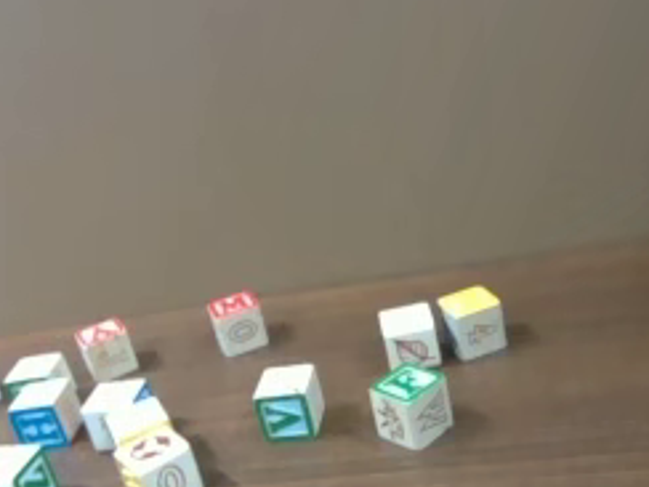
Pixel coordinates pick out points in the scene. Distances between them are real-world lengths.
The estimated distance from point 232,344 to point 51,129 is 205 mm.
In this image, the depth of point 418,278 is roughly 623 mm.
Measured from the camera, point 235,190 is 626 mm away.
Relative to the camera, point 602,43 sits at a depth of 554 mm.
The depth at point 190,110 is 606 mm.
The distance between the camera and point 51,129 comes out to 624 mm.
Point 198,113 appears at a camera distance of 605 mm.
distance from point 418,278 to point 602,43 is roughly 200 mm
